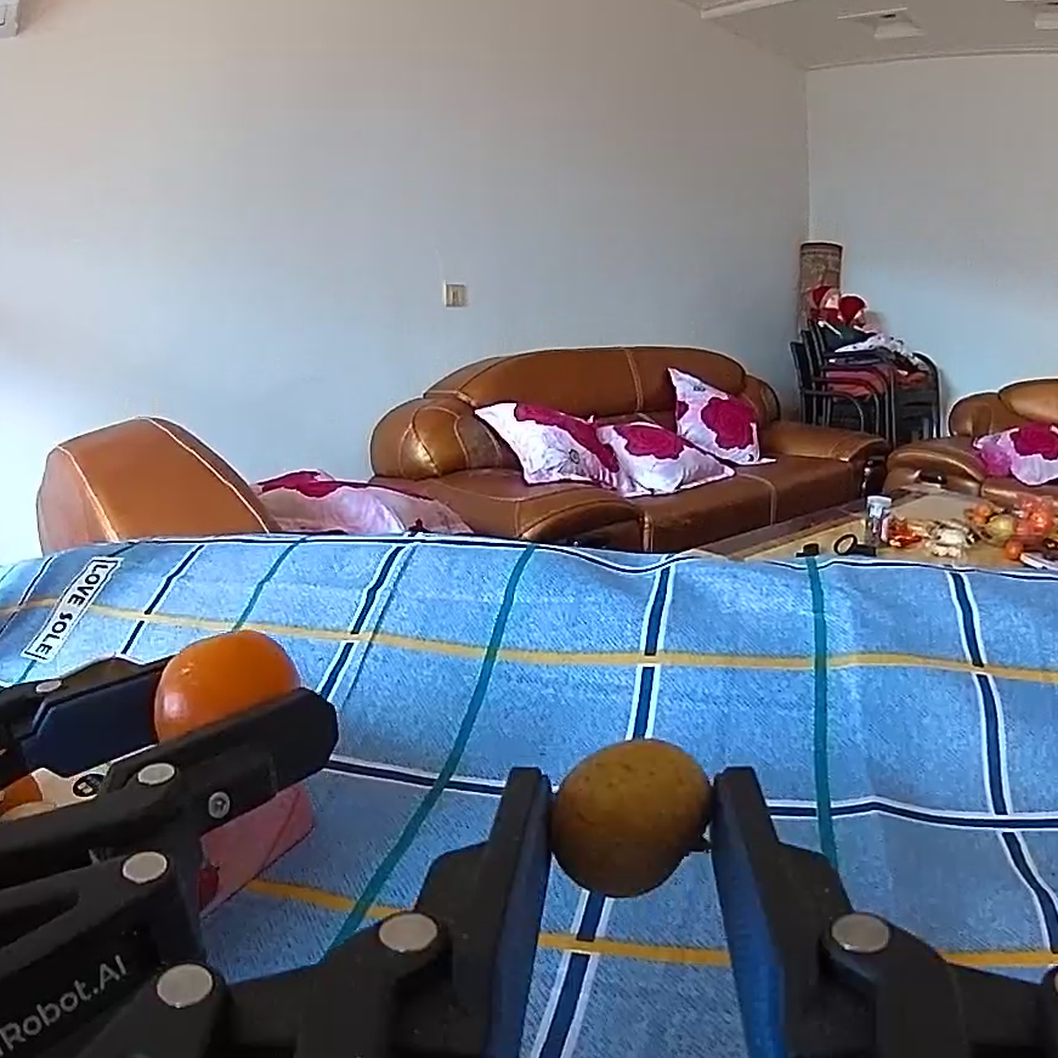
Q: Could a parallel gripper set to 1 centimetre close around the smaller yellow-brown fruit?
[1] No
[2] Yes
A: 1
Q: the depth at the smaller yellow-brown fruit?
[1] 11.1 centimetres
[2] 36.2 centimetres
[3] 20.1 centimetres
A: 1
